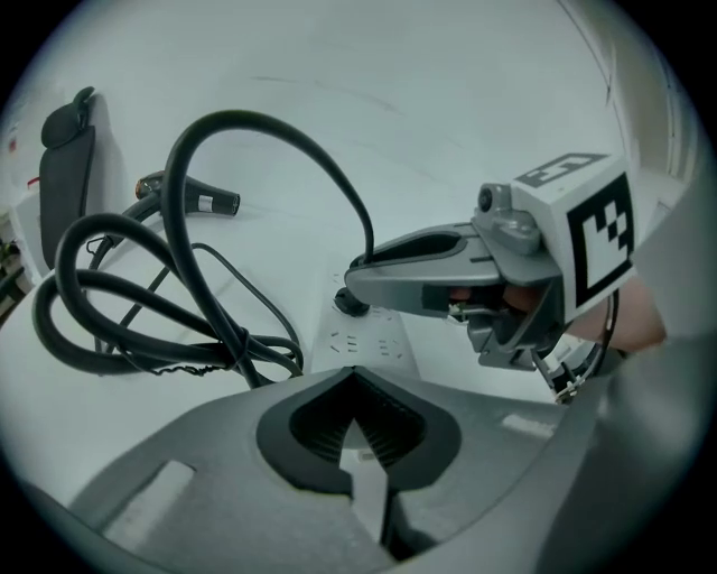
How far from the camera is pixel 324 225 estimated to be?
40.2 centimetres

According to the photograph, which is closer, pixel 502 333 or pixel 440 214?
pixel 502 333

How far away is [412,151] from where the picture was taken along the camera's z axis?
33.2cm

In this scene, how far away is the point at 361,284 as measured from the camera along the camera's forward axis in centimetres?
11.7

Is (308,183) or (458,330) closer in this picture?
(458,330)

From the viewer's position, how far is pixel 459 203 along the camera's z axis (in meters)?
0.420

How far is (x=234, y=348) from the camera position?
2.83 inches

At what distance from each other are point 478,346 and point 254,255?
0.293 m

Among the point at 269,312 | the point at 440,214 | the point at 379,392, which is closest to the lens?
the point at 379,392

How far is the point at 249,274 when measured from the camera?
0.196 m

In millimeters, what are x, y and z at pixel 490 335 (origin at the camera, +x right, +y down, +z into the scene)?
(101, 39, 107)

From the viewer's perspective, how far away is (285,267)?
23.1 cm

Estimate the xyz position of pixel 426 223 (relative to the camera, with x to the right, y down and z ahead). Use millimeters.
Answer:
(198, -178, 454)

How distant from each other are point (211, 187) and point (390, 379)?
42.5 centimetres

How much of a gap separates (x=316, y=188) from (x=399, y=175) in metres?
0.205

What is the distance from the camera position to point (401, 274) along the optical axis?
101 mm

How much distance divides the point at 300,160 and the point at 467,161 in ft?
1.397

